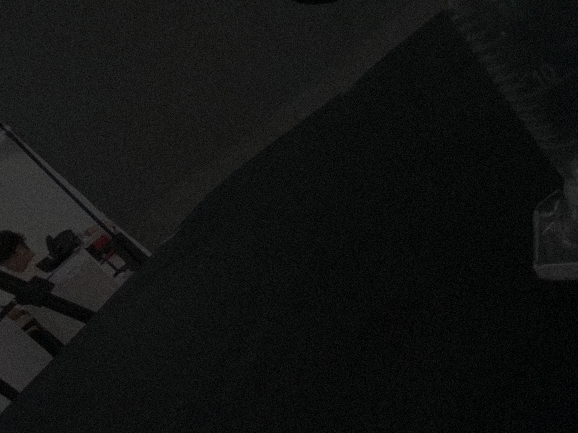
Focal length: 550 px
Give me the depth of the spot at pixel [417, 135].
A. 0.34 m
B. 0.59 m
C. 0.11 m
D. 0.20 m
A. 0.34 m
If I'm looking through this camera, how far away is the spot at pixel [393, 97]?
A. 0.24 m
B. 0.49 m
B. 0.49 m
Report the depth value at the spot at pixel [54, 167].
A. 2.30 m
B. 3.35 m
A. 2.30 m
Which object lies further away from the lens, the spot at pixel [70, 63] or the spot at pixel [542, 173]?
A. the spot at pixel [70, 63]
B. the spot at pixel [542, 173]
A. the spot at pixel [70, 63]
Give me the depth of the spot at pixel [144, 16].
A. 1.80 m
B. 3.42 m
A. 1.80 m
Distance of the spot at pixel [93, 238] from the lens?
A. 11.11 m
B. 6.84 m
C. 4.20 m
B. 6.84 m
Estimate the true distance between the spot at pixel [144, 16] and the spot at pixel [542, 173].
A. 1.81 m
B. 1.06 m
A. 1.81 m
